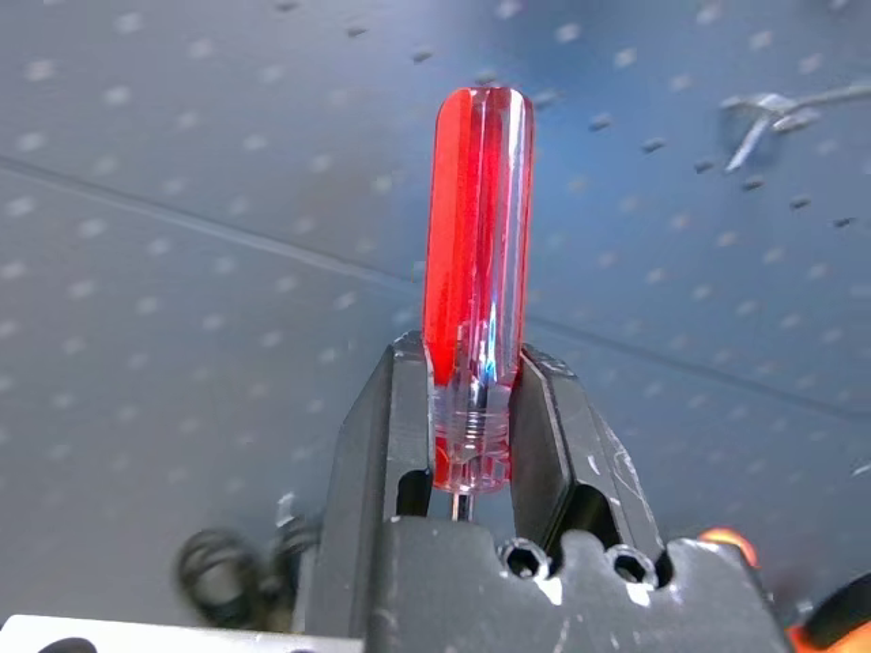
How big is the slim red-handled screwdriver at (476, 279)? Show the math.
Actual size ≈ 8.8 cm
Edge pixels: (464, 496), (487, 87)
Size in pixels = √((487 − 464)² + (496 − 87)²) = 410 px
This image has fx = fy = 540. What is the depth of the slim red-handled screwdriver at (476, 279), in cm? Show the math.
Distance = focal length × actual size / size in pixels = 540 × 8.8 / 410 = 11.6 cm
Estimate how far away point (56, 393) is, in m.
0.213
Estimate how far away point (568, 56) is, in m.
0.202
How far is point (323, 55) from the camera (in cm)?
19.4
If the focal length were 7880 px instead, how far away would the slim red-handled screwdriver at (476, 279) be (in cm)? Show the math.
Distance = focal length × actual size / size in pixels = 7880 × 8.8 / 410 = 169.1 cm
